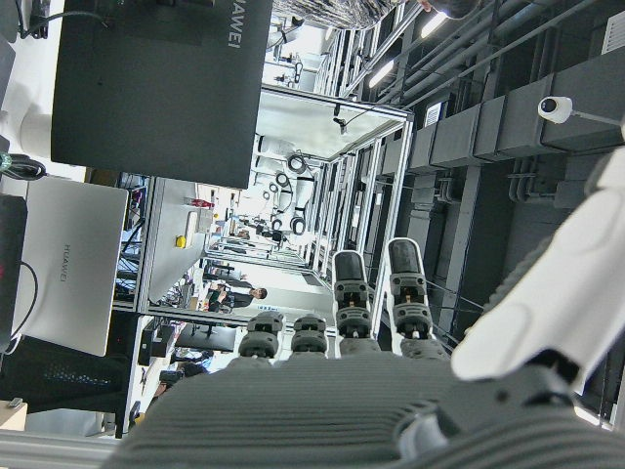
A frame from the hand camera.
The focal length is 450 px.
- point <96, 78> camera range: 69.9 cm
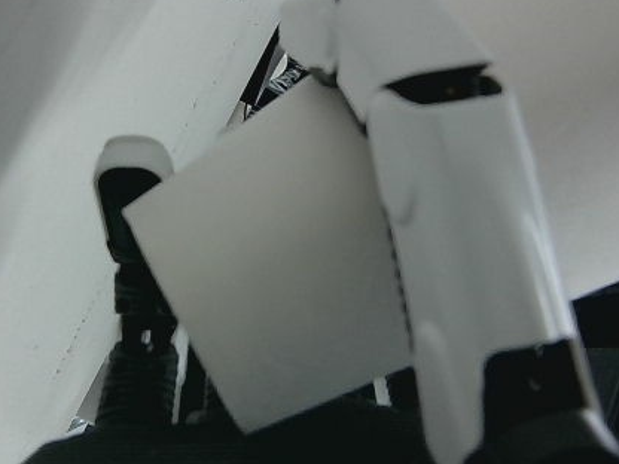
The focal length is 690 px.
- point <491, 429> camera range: 7.5 cm
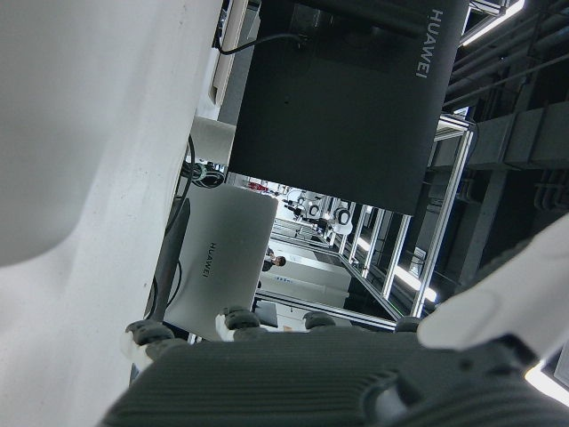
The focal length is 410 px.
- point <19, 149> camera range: 16.7 cm
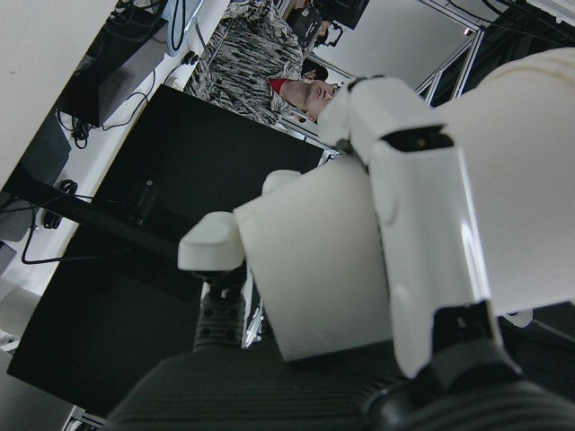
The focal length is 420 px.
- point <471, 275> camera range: 7.8 cm
